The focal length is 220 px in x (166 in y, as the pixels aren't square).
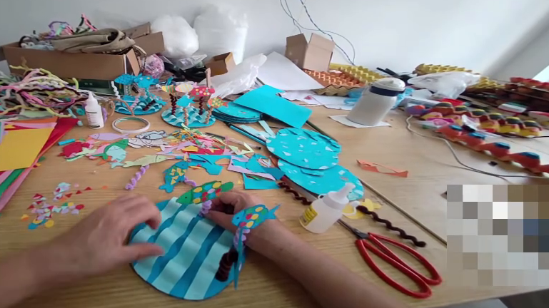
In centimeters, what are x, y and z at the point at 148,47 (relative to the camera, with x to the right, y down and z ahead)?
(-44.5, -52.7, 67.8)

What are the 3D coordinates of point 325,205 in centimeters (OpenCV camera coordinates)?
(5.5, 8.1, 34.7)

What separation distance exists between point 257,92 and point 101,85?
0.529 m

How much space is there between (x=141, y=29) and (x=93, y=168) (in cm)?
92.0

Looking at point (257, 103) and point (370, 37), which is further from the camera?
point (370, 37)

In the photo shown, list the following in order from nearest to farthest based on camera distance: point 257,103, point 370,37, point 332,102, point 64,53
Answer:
point 64,53 → point 257,103 → point 332,102 → point 370,37

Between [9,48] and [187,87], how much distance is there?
49.0cm

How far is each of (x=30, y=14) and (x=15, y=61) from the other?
652 mm

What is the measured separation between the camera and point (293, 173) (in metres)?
0.479

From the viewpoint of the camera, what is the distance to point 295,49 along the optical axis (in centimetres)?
113.9

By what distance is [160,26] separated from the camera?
772 mm

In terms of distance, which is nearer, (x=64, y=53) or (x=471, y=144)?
(x=64, y=53)

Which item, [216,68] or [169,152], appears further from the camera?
[216,68]

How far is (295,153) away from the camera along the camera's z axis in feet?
1.775

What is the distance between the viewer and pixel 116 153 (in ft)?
1.199

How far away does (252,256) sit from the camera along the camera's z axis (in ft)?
0.994

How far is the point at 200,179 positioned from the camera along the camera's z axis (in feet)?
1.286

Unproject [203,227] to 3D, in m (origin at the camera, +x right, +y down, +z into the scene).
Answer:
(-0.090, 0.124, 0.301)

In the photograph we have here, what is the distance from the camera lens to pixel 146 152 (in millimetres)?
397

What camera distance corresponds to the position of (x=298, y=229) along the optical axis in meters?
0.379

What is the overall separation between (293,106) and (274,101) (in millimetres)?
61

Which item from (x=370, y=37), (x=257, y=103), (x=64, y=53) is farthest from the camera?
(x=370, y=37)

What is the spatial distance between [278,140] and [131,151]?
337 millimetres
